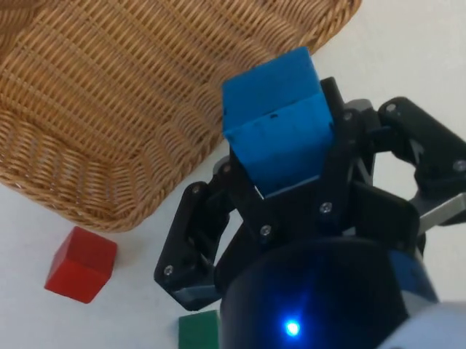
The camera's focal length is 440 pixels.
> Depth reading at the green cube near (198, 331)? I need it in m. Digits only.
0.538
